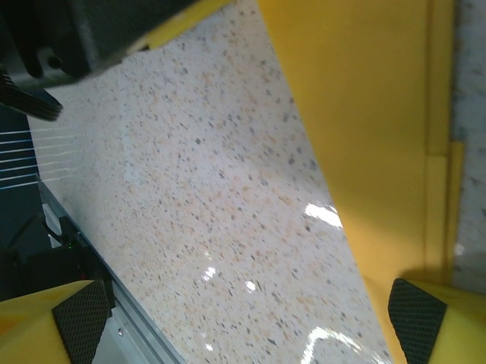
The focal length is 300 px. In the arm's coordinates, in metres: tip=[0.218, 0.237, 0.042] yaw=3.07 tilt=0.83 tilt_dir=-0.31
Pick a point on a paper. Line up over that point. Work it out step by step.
Paper: pixel (364, 114)
Where the gripper would land: (316, 254)
Gap right in the picture ≈ 0.015 m
Gap up in the picture ≈ 0.054 m
Picture right, in the arm's axes = (cos(yaw), sin(yaw)) = (cos(3.07), sin(3.07)) = (-0.997, 0.072)
Picture up, in the arm's axes = (-sin(yaw), cos(yaw)) = (-0.072, -0.997)
Move = gap right × picture right + gap up × picture up = 0.015 × (-0.997, 0.072) + 0.054 × (-0.072, -0.997) = (-0.019, -0.053) m
Target = tip + move = (0.218, 0.237) + (-0.019, -0.053) = (0.199, 0.184) m
Distance to move = √((-0.019)² + (-0.053)²) = 0.056 m
Already lined up (within 0.02 m)? 0.056 ≥ 0.02, so no
